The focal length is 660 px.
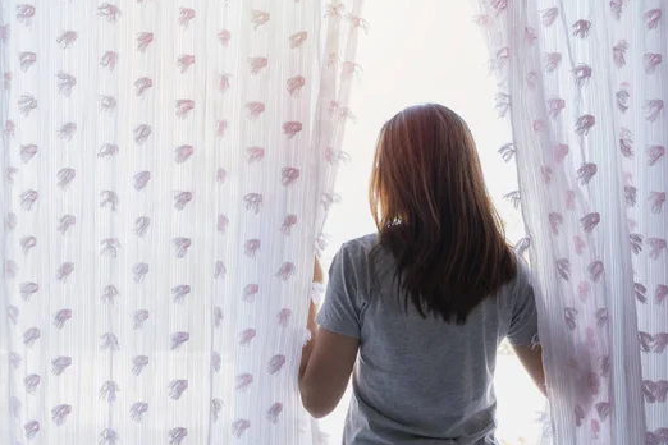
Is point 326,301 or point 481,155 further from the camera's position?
point 481,155

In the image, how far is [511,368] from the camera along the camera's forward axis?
5.76ft

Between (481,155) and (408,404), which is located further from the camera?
(481,155)

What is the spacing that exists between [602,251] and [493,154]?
32 cm

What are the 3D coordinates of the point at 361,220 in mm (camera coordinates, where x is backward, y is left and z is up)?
(-1559, -65, 5)

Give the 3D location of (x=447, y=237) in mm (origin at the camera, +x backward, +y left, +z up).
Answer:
(-1115, -191, -25)

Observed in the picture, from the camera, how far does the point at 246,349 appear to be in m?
1.28

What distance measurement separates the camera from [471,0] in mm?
1298

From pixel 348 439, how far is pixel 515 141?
24.7 inches

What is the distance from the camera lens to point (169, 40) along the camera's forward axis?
1.31 metres

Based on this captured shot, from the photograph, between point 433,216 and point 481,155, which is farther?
point 481,155

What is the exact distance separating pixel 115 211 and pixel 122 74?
0.89 ft

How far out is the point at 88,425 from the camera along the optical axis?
1322 mm

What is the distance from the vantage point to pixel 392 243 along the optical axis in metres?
1.12

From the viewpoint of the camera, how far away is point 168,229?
130cm

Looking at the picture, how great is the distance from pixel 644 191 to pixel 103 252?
1.06 metres

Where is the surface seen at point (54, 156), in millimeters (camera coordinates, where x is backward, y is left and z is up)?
(-1323, 556, 131)

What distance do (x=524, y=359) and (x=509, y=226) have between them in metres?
0.29

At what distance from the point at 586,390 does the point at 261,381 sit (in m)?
0.62

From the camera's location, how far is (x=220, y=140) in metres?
1.29

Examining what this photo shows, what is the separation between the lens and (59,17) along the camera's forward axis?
133cm
